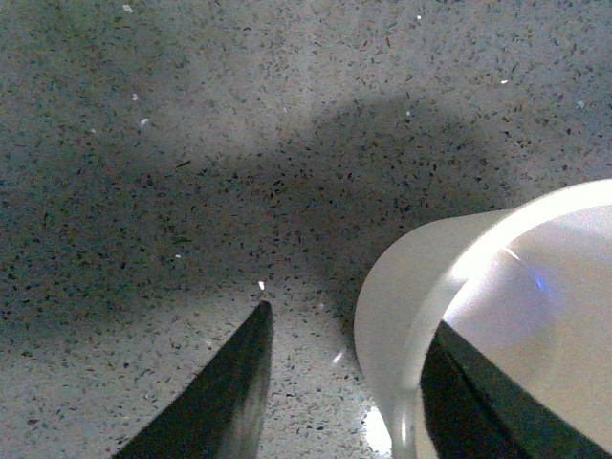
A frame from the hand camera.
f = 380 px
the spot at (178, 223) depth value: 0.15 m.
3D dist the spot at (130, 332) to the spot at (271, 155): 0.09 m.
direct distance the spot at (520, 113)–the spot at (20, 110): 0.20 m.
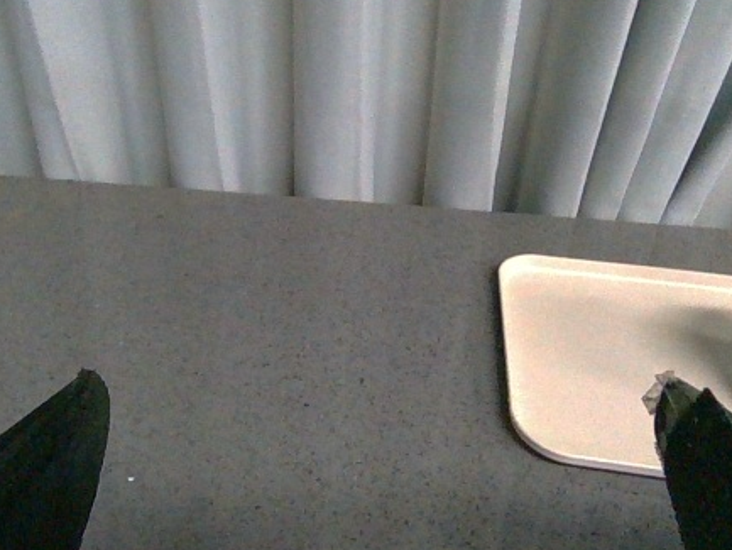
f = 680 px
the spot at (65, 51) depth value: 0.60 m.
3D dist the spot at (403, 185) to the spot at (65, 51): 0.35 m.
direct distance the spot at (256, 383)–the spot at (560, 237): 0.35 m.
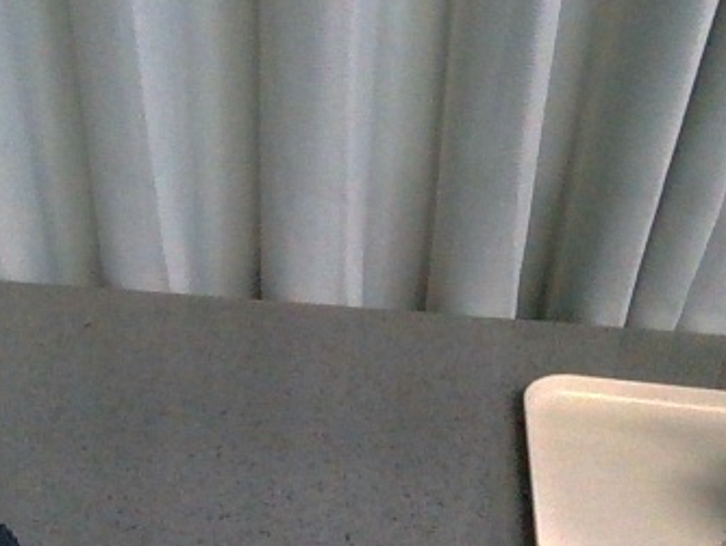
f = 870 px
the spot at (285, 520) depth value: 0.45 m.
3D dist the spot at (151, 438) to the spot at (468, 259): 0.28 m.
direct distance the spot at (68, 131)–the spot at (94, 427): 0.25 m.
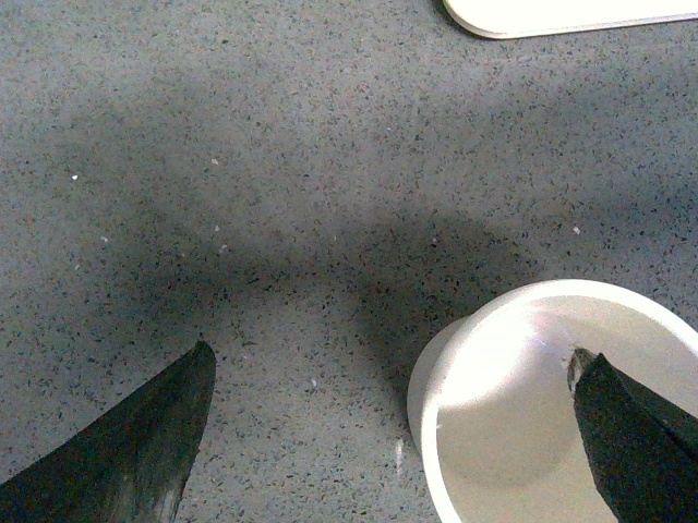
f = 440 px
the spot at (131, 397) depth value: 0.08 m.
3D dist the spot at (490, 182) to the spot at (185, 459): 0.19 m.
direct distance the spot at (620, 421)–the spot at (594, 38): 0.24 m.
